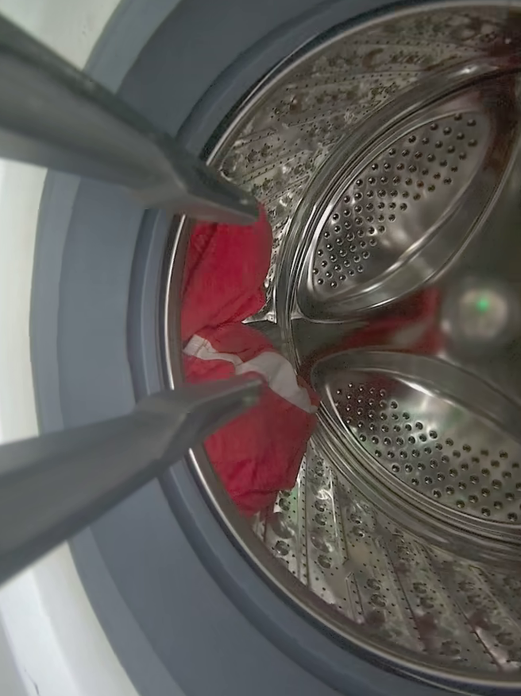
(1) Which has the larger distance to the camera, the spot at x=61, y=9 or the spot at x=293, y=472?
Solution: The spot at x=293, y=472.
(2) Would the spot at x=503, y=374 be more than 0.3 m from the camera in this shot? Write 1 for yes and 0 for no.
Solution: 1
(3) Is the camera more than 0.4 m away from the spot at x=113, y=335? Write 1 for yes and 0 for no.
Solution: 0
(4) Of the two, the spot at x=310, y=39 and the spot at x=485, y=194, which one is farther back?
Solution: The spot at x=485, y=194.
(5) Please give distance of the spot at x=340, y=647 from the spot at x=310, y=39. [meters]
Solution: 0.303 m.
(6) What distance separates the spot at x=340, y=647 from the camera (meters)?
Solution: 0.198 m.
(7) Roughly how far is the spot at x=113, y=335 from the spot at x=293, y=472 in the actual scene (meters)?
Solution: 0.254 m.
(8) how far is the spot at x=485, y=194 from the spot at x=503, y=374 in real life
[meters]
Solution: 0.200 m.
